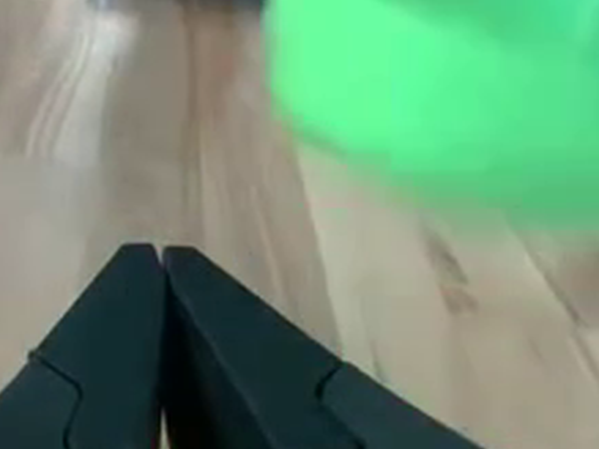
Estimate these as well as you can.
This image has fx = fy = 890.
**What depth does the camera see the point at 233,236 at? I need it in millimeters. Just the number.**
339

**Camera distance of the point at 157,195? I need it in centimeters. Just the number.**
34.6

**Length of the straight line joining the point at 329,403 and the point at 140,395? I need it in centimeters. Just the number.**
1.4

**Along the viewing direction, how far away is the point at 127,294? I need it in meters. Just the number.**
0.088

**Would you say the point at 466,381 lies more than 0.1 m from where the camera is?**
yep

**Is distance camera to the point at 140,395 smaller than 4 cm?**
nope

